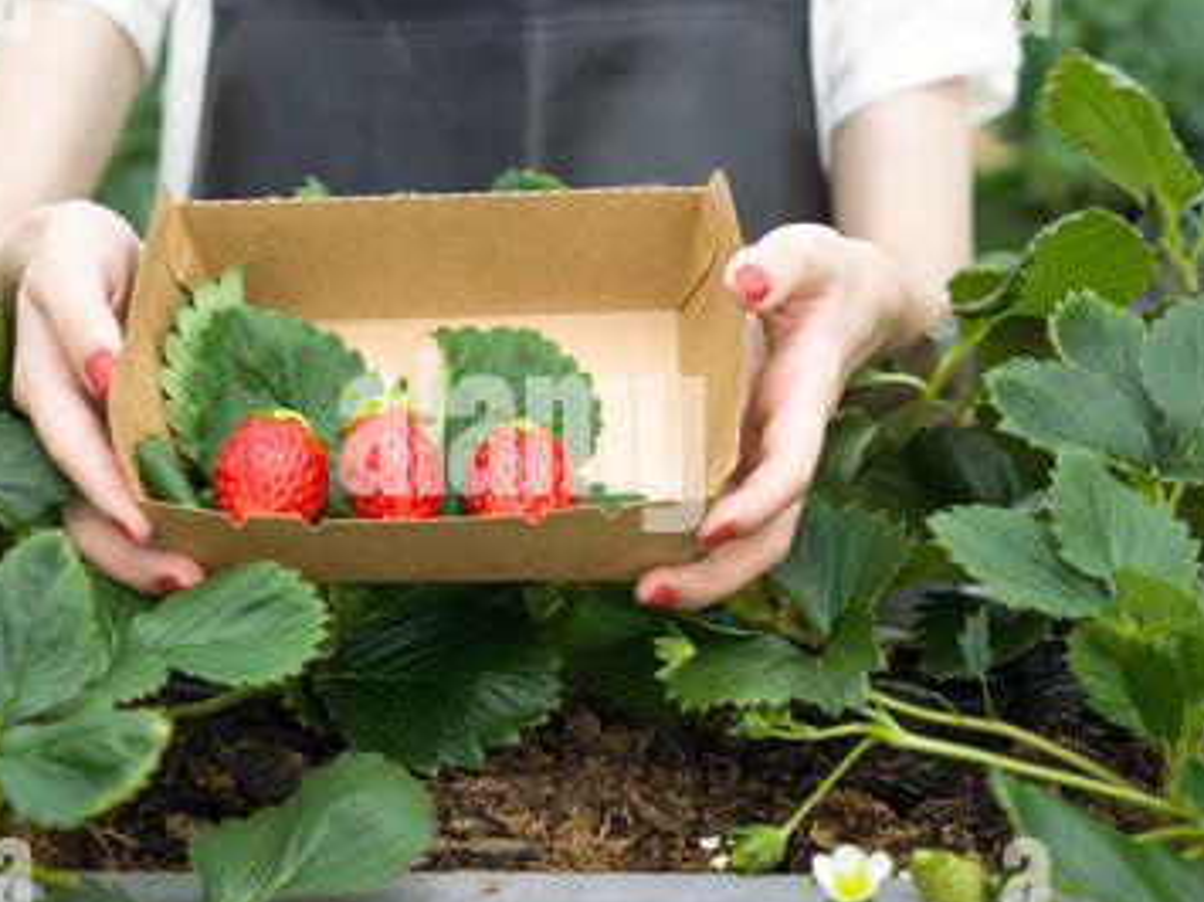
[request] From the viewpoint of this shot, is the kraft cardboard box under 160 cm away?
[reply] yes
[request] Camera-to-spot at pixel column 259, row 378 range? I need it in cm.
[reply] 105.5 cm
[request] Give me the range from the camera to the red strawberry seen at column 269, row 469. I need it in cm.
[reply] 100.9 cm
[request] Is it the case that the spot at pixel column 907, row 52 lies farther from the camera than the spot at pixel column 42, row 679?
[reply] yes
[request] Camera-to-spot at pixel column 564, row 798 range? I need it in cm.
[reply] 106.2 cm
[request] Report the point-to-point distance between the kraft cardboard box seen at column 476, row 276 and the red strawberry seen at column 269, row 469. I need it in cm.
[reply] 13.3 cm
